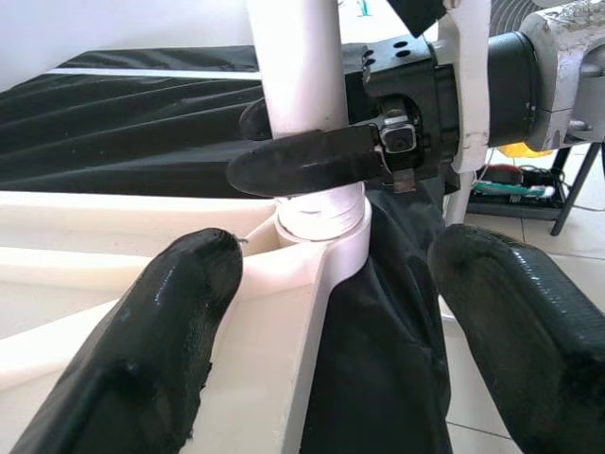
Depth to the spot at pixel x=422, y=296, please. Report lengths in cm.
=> Its depth is about 18.7 cm.
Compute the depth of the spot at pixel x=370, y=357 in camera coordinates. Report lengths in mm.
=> 164 mm, roughly.
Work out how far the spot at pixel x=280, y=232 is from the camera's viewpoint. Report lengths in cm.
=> Roughly 18.8 cm.
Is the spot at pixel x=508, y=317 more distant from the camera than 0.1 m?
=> no
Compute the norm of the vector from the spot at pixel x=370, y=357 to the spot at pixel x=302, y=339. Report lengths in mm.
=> Looks like 33 mm.
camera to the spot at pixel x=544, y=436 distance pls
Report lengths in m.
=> The depth is 0.062 m.
